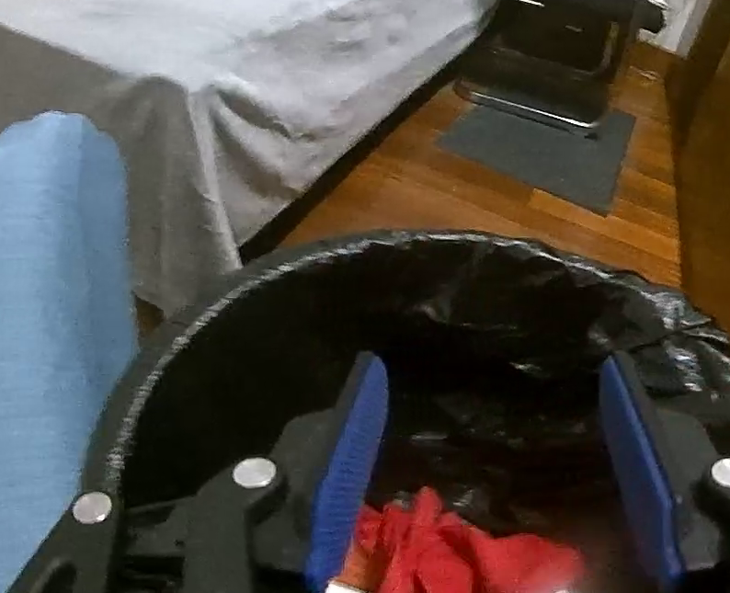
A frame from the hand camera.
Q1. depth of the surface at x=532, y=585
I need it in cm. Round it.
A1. About 28 cm from the camera.

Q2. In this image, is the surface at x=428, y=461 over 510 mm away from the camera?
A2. no

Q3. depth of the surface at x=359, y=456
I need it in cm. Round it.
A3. The depth is 10 cm.

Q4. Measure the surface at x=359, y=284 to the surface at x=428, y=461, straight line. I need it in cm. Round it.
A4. ~14 cm

